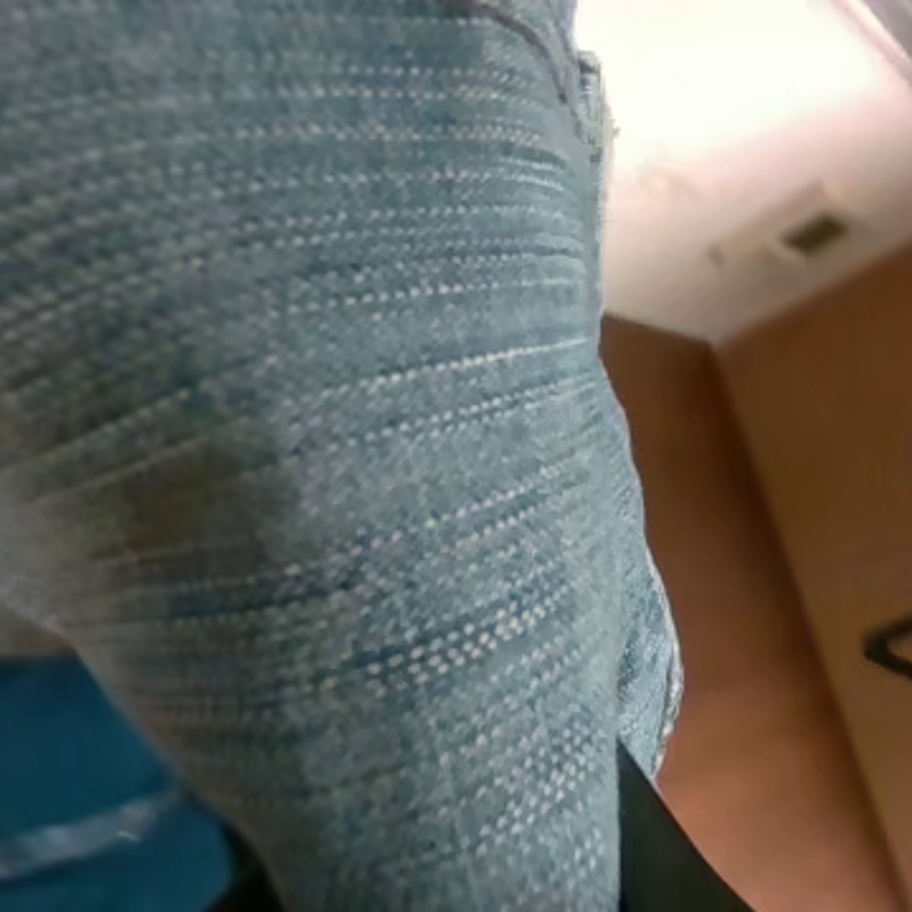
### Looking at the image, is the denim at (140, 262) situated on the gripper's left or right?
Left.

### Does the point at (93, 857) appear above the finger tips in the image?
No.

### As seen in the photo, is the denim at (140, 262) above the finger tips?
Yes.

